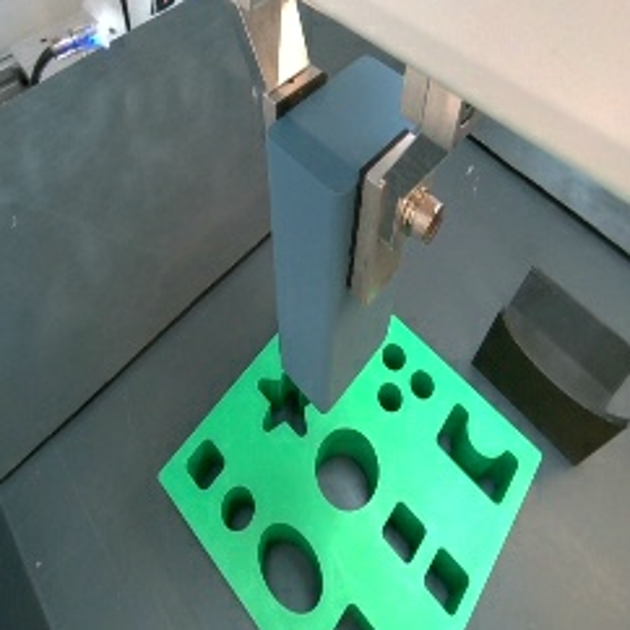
| real distance point (219,368) to point (298,566) | 6.6 inches |
| distance from camera to point (209,201) | 18.0 inches |
| range offset point (451,264) behind point (563,524) | 5.0 inches |
| less depth (point (219,368) vs point (298,566)) | Point (298,566) |
| Distance (point (563,524), point (451,264)) | 9.2 inches |
| measured distance point (420,571) to point (209,201) | 13.6 inches |
| camera range to point (420,571) | 12.0 inches |
